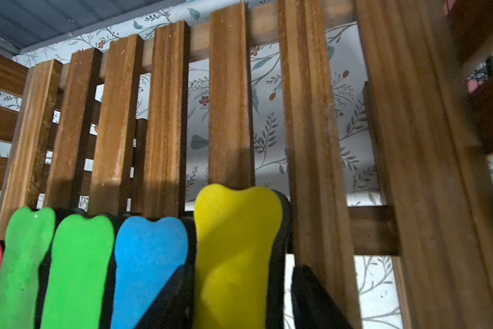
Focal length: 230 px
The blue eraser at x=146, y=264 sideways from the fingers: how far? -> Left by 4.4 centimetres
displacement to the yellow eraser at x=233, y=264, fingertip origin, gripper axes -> Left by 0.5 centimetres, up by 1.2 centimetres, back by 0.4 centimetres
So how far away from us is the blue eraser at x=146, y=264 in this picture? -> 10.2 centimetres
